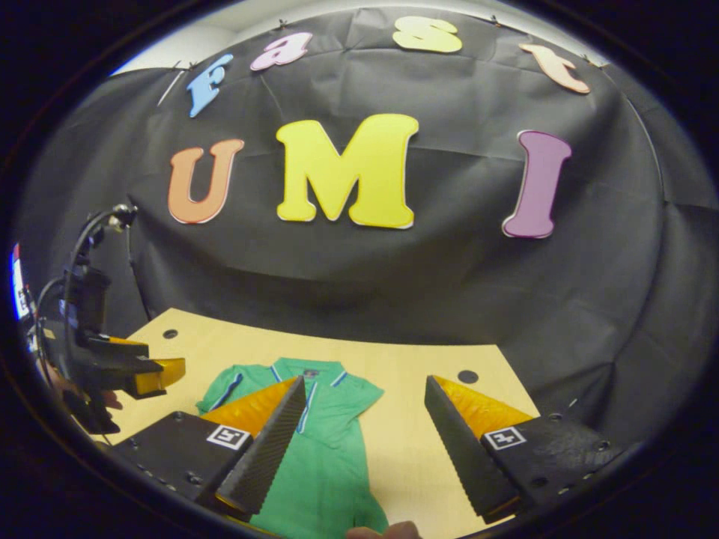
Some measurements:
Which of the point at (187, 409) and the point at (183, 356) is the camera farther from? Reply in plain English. Measured from the camera, the farther of the point at (187, 409) and the point at (183, 356) is the point at (183, 356).
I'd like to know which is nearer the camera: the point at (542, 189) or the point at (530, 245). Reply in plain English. Looking at the point at (542, 189) and the point at (530, 245), what sits nearer the lens is the point at (542, 189).
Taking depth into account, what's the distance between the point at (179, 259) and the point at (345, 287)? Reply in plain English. The direct distance between the point at (179, 259) and the point at (345, 287) works out to 63.1 centimeters.
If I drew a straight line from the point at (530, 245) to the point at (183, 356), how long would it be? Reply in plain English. Going straight from the point at (530, 245) to the point at (183, 356) covers 94.0 centimeters.
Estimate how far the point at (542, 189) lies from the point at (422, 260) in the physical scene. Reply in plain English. distance from the point at (422, 260) to the point at (542, 189) is roughly 37.1 centimeters
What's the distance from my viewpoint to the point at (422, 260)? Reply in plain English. The point at (422, 260) lies at roughly 55.9 centimeters from the camera.
